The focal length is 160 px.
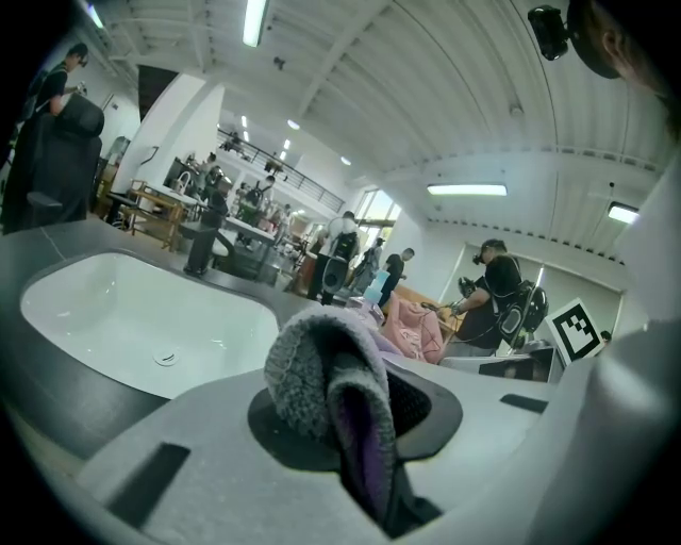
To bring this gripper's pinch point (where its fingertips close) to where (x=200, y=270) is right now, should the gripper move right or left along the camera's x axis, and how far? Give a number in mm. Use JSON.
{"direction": "left", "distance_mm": 358}

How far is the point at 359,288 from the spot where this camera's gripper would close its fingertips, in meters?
3.972

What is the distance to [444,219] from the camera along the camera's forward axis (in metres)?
3.586

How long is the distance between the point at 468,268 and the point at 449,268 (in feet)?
1.446

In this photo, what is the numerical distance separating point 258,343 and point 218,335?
65 mm

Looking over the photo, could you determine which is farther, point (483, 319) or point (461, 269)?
point (461, 269)

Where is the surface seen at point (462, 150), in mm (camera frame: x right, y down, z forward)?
(1508, -1590, 1529)

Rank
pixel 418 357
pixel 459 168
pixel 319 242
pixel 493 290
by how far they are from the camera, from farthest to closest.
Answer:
1. pixel 319 242
2. pixel 459 168
3. pixel 418 357
4. pixel 493 290

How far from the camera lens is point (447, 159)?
70.61 inches

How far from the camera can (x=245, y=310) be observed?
12.17 inches

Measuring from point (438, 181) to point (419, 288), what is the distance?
2475 millimetres

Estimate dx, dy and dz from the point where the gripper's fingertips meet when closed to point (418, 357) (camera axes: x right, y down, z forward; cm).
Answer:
(56.5, 62.2, 102.6)

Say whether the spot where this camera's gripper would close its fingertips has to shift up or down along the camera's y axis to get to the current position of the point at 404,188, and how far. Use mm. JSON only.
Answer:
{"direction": "up", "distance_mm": 1903}

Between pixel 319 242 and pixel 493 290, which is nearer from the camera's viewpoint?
pixel 493 290

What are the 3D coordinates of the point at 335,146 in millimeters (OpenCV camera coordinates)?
(-189, -2200, 2392)

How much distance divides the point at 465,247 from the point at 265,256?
4.179 meters

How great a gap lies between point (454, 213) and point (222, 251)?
13.711ft

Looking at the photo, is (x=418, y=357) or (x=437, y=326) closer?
(x=418, y=357)

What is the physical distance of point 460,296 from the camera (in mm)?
3140

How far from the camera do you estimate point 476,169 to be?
1.655m

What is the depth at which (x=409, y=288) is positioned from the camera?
3.859 metres

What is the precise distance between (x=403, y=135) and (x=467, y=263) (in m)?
2.977

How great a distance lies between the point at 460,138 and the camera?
1382 mm

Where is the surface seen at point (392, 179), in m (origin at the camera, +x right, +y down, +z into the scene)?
(0.848, -1.737, 2.709)

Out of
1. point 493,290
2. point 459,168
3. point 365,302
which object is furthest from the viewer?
point 459,168

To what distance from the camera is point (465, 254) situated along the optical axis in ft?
10.775

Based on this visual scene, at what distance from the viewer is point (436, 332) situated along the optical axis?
4.798 feet
